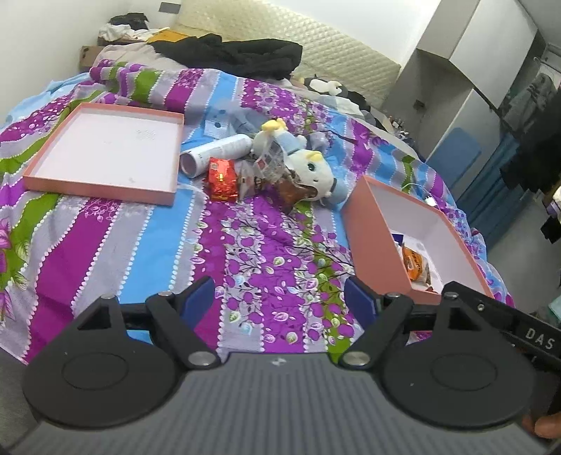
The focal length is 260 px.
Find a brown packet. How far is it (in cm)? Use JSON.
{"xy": [293, 193], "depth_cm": 53.3}
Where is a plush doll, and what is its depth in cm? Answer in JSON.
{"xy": [309, 165], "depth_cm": 57.7}
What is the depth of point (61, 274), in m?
0.25
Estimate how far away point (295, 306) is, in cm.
39.4
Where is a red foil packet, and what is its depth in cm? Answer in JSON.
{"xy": [222, 179], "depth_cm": 51.3}
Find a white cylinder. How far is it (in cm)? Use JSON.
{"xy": [217, 152], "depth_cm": 55.0}
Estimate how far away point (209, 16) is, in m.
1.47
